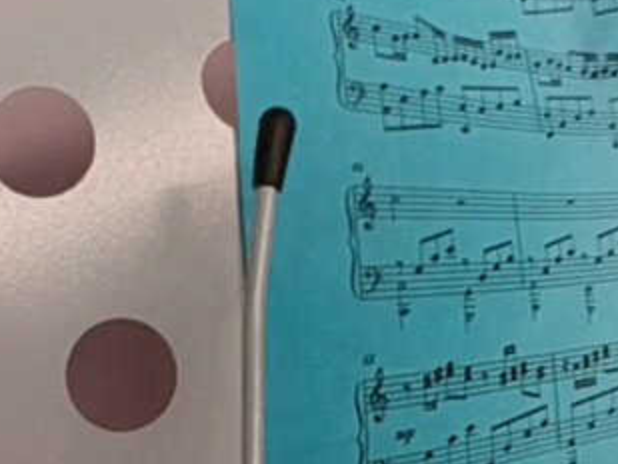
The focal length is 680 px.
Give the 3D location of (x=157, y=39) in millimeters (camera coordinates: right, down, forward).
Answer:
(-31, -39, 133)

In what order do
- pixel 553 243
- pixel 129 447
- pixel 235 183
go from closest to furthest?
1. pixel 129 447
2. pixel 235 183
3. pixel 553 243

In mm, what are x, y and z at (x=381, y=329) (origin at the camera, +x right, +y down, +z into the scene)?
(15, 20, 137)

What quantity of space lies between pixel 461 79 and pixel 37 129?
9.6 cm

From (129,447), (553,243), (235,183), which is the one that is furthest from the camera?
(553,243)

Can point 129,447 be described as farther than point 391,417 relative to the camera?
No

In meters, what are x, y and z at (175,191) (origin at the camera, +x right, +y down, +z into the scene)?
(-0.026, -0.008, 0.128)

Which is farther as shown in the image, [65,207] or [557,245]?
[557,245]

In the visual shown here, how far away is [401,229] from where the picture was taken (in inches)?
5.63

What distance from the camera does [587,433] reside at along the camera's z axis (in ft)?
0.50

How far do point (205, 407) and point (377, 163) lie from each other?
61 mm

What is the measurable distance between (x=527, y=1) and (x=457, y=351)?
3.65 inches

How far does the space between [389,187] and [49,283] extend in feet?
0.24

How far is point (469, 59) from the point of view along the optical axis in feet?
0.52

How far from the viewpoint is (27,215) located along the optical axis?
113 millimetres

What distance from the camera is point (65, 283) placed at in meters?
0.11

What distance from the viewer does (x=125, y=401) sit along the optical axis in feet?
0.37

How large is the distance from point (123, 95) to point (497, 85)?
0.293ft

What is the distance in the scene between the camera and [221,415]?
0.12 meters

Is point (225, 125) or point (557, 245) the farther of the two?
point (557, 245)

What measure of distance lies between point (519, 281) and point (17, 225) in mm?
108

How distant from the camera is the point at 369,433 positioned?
0.13 metres

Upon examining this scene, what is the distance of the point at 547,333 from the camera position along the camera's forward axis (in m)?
0.15
